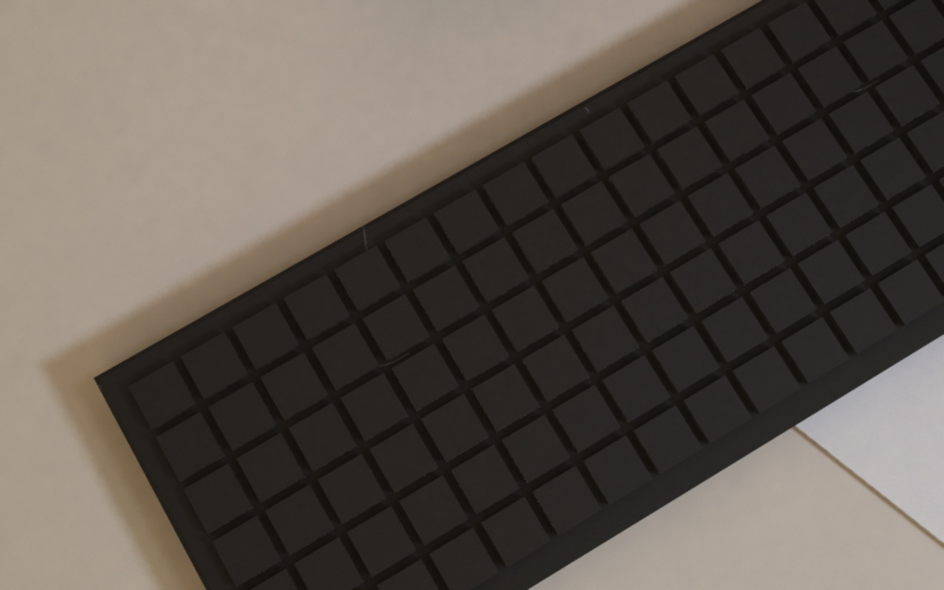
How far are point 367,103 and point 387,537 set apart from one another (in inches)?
6.01

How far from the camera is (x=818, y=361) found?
0.373 m

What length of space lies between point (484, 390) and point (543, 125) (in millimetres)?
94

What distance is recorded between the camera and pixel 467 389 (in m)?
0.373

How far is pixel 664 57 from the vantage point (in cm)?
39.7

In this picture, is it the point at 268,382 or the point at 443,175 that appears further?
the point at 443,175

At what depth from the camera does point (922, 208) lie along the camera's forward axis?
1.257 ft

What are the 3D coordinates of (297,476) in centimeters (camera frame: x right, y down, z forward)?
(-5.5, 5.8, 36.4)

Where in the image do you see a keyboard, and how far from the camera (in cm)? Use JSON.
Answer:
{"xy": [566, 318], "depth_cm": 37.5}

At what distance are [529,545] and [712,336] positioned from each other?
0.090 meters

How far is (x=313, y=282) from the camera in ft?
1.235

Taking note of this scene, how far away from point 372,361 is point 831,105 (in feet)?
0.588

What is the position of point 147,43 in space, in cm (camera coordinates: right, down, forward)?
(-11.7, -9.1, 41.3)

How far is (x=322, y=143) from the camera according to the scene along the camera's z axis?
1.331 feet

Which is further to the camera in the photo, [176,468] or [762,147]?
[762,147]

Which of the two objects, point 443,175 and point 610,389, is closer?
point 610,389

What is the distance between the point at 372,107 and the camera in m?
0.408

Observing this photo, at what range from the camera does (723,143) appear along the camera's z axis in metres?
0.387
